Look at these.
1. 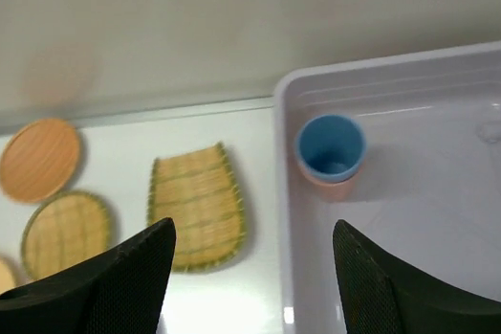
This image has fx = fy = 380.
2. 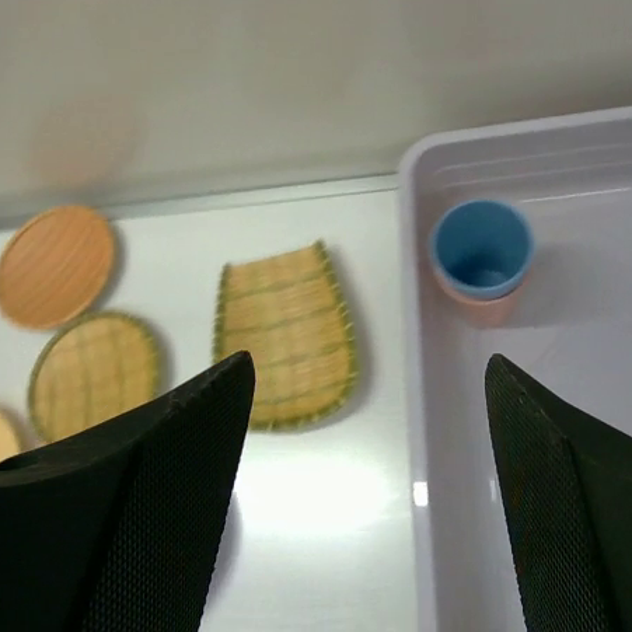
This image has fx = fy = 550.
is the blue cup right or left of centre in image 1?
right
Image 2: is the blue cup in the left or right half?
right
